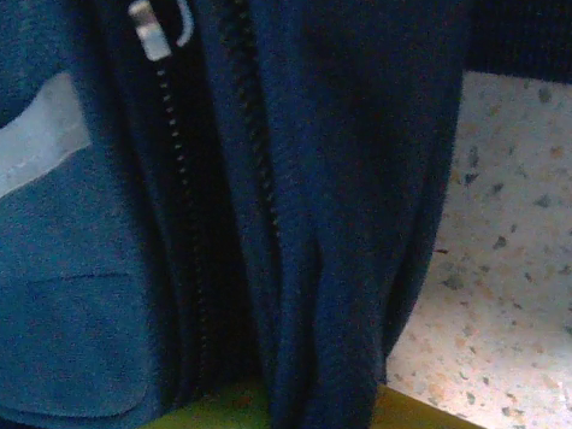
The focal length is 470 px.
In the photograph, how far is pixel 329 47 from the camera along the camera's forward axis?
0.05 meters

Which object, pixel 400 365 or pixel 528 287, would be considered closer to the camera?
pixel 528 287

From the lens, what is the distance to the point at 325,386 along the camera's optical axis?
0.190ft

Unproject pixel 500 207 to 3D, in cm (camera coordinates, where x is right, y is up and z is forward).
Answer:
(3.8, 0.1, 8.2)

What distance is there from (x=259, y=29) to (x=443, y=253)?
0.208 feet

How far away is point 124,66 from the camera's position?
0.06m

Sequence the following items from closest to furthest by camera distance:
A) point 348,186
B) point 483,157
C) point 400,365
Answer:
point 348,186 < point 483,157 < point 400,365

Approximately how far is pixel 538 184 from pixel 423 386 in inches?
2.40

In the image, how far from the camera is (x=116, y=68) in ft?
0.20

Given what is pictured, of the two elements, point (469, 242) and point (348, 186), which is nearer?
point (348, 186)

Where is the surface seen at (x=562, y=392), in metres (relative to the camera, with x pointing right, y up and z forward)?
(0.053, -0.034, 0.088)

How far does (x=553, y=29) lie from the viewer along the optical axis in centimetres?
6.3

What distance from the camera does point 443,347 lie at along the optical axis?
0.10 m

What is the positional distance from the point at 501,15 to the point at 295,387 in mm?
56

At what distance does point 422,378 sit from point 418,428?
0.05 meters

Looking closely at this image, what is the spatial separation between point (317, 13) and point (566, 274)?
0.06 metres

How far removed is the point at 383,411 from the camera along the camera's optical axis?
2.88 inches

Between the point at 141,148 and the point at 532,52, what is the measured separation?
5.6 centimetres

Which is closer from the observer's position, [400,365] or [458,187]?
[458,187]

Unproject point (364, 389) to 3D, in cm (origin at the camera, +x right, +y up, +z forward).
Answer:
(1.0, -2.2, 5.8)

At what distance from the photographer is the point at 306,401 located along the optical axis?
6.0 cm

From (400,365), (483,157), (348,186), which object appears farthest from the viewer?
(400,365)

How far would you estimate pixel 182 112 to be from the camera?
0.216ft
